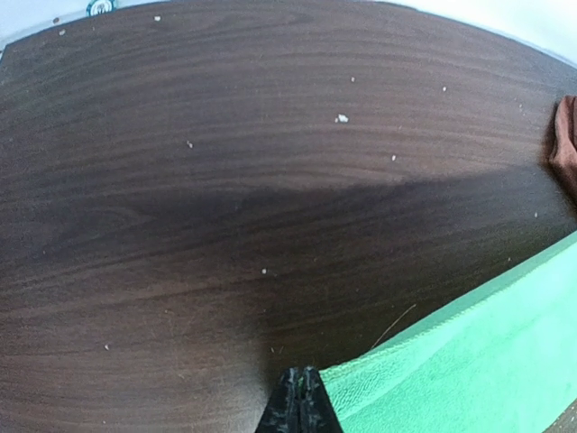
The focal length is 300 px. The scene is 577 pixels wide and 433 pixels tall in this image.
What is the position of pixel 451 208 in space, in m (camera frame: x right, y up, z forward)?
(0.140, 0.015, 0.250)

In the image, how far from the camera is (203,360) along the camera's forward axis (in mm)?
190

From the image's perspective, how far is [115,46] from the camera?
22.3 cm

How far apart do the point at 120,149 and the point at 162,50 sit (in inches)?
4.17

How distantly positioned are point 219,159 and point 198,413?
18.8 centimetres

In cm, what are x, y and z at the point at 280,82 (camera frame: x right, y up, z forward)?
(-1.3, 12.4, 24.3)

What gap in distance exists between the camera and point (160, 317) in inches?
7.48

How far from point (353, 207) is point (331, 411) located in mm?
180

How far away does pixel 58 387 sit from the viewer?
0.529 feet

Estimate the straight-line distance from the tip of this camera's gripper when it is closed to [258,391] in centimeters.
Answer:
12.2

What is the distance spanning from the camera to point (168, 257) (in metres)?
0.199

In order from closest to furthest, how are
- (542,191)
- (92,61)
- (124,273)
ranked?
(124,273) → (92,61) → (542,191)

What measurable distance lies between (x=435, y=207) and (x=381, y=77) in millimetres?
137

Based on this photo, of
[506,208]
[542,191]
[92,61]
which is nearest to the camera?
[92,61]

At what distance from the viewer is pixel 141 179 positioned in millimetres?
206

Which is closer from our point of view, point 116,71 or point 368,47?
point 116,71

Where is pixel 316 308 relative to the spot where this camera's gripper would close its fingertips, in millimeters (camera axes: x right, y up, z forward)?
(14, -7, 118)

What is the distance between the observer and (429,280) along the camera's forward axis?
23.2cm

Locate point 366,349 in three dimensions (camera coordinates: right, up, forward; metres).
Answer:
(0.053, -0.093, 0.212)

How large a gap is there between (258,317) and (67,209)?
0.557 feet

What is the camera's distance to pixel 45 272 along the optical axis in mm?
177

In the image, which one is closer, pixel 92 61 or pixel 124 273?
pixel 124 273

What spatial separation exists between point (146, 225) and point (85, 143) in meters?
0.094

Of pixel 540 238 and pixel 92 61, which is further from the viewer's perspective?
pixel 540 238

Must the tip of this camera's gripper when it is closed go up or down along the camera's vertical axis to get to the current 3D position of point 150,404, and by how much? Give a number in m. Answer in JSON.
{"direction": "down", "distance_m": 0.075}

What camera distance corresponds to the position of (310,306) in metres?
0.211

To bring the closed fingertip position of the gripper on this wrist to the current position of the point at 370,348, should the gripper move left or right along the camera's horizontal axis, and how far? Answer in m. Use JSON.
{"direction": "right", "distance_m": 0.056}
